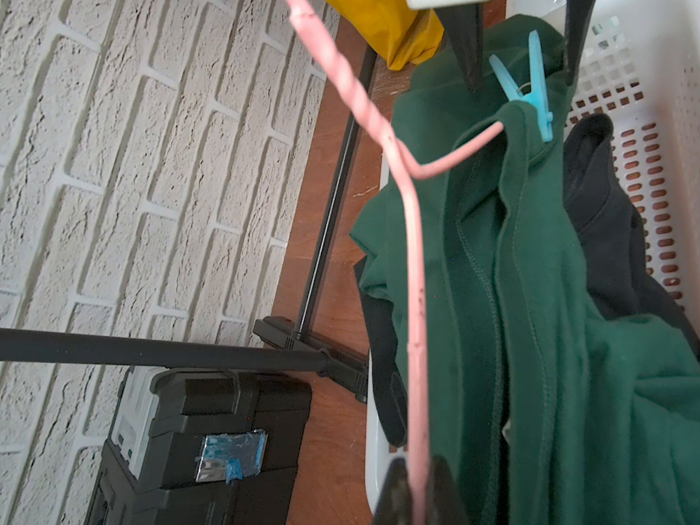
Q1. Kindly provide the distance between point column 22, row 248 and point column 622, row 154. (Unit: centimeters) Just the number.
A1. 67

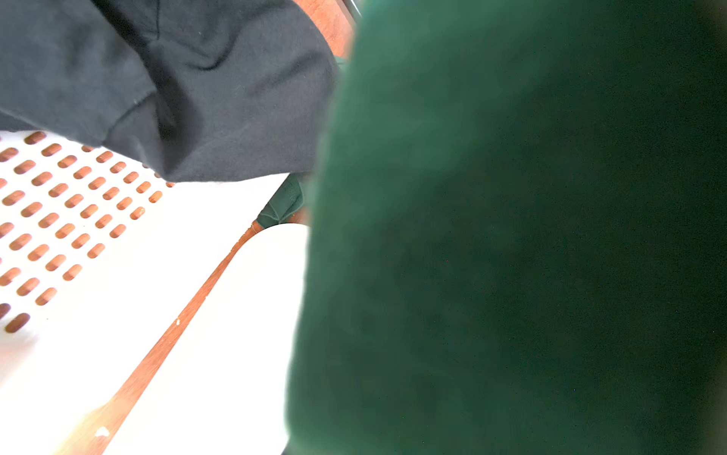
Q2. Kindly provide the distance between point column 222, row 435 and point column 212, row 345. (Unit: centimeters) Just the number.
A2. 6

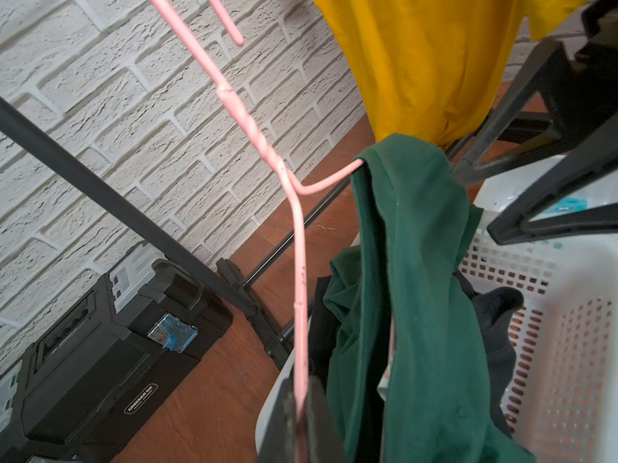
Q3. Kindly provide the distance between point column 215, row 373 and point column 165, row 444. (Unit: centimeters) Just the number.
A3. 13

